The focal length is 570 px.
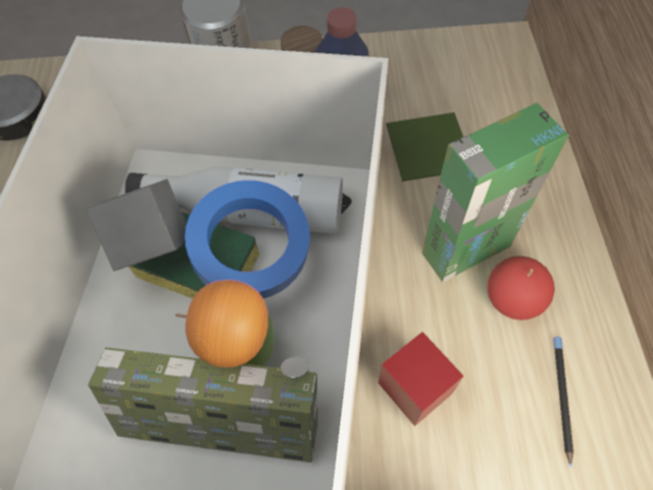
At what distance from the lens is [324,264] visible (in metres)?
0.614

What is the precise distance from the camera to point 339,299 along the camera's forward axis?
59.5 centimetres

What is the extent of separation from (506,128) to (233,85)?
27.4 centimetres

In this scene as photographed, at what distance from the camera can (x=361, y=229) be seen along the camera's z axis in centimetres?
63.4

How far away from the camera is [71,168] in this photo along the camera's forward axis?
0.560 m

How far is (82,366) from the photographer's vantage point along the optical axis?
0.569m

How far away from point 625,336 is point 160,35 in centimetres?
192.6

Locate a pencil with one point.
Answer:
(563, 399)

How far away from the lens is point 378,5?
2096 mm

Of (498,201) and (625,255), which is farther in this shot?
(625,255)

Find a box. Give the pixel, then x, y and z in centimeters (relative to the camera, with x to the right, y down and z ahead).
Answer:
(207, 404), at (-9.4, 12.7, 45.6)

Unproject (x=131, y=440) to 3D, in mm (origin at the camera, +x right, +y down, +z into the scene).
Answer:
(-181, 181, 533)

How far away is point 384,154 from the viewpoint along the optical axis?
68.6 cm

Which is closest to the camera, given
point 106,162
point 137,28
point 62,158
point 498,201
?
point 498,201

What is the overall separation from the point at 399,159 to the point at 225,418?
36.0 centimetres

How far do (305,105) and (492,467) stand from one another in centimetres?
38.9

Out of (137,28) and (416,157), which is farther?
(137,28)

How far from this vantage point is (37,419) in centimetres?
54.4

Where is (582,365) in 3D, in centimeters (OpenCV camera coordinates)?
(24.8, 11.7, 55.7)

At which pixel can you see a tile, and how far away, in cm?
(422,144), 68.6 cm
